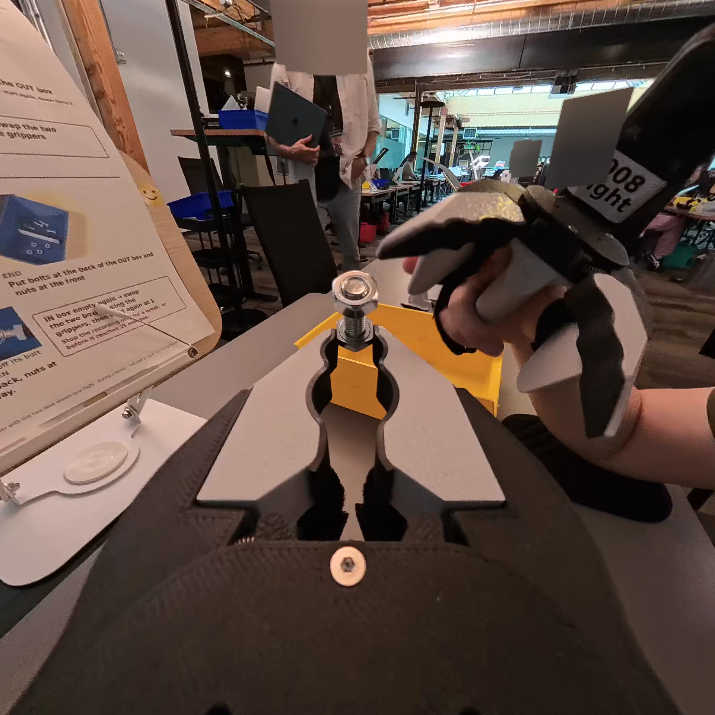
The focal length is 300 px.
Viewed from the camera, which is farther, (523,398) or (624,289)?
(523,398)

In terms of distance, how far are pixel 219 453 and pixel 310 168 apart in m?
2.235

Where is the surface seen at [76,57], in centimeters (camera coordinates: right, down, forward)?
(-183.7, -196.4, 196.4)

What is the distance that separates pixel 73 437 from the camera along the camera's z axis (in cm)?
40.5

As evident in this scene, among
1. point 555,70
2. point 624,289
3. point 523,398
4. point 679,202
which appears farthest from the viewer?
point 555,70

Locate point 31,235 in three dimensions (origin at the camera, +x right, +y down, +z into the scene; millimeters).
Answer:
(-271, -101, 249)

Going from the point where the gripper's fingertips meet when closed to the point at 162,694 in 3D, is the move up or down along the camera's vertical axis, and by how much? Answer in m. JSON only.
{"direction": "down", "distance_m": 0.057}

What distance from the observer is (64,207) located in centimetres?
26.8

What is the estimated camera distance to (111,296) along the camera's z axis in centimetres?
29.5

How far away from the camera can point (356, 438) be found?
426 mm

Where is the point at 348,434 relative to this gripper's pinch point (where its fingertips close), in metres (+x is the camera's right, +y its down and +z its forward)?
(-0.013, 0.125, 0.281)

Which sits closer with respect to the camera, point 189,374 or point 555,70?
point 189,374

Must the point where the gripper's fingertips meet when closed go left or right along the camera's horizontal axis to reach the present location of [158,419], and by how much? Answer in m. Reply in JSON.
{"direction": "left", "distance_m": 0.292}

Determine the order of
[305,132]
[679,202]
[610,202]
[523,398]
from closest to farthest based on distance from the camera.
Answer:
[610,202]
[523,398]
[305,132]
[679,202]

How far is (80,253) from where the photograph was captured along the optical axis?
0.907 ft

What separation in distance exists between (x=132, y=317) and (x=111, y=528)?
0.222 m

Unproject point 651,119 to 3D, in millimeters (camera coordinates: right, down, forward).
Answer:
(146, -118, 149)

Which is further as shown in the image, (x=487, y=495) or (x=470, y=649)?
(x=487, y=495)

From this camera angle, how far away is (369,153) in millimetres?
1992

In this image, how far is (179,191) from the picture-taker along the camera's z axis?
4.554 meters

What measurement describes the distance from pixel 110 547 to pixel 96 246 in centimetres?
33.8

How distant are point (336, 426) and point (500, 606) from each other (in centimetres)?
40.8

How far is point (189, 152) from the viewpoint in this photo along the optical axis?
4.580 metres

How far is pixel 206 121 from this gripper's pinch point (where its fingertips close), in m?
2.667

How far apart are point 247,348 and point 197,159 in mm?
3380

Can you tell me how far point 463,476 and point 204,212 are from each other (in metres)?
2.478

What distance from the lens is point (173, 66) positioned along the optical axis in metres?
4.175
